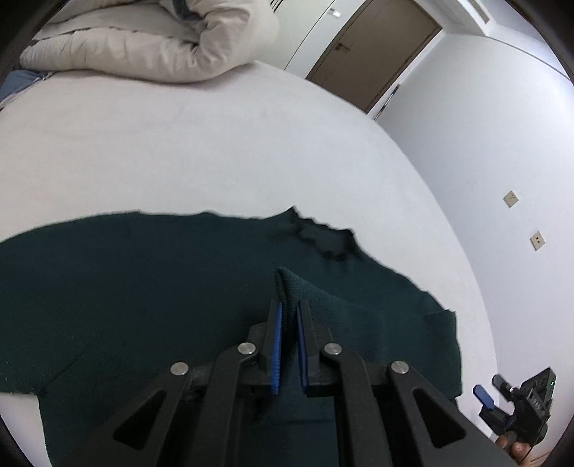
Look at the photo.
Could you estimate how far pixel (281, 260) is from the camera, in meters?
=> 0.215 meters
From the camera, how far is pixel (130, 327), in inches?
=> 4.7 inches
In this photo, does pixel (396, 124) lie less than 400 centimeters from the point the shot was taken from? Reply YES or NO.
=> YES
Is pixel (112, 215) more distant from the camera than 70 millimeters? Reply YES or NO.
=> YES
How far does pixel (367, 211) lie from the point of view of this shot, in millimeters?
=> 370 millimeters
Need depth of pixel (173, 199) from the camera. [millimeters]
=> 199 millimeters
